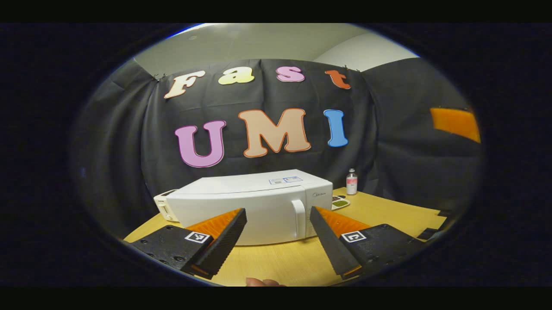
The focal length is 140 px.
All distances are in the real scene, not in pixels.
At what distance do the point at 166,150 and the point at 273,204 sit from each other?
0.73 metres

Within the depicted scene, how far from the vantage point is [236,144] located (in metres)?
0.68

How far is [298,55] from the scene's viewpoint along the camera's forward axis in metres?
0.78

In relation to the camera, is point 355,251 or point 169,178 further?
point 169,178

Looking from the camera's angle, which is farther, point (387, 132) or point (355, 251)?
point (387, 132)

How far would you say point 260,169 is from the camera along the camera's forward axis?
27.74 inches

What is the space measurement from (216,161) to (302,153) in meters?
0.46

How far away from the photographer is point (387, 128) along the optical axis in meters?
0.65

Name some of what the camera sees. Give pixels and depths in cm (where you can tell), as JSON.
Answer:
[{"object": "white microwave", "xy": [258, 202], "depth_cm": 26.8}, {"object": "wooden table", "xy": [388, 215]}, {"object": "white appliance", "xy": [166, 206], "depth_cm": 40.4}, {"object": "small bottle", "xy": [352, 181], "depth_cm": 63.9}]

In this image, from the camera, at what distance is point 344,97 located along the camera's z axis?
736mm

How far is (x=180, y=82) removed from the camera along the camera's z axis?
590mm

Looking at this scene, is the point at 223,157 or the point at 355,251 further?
the point at 223,157

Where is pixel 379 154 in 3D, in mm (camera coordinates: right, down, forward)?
(694, -32, 741)

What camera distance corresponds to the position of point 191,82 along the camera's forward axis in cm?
60.8

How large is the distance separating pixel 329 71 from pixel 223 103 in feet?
2.41

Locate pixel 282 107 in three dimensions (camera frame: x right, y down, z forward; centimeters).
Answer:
(3.2, -31.7, 70.4)

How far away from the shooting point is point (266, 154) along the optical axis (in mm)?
706

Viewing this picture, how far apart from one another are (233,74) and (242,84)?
0.380 ft
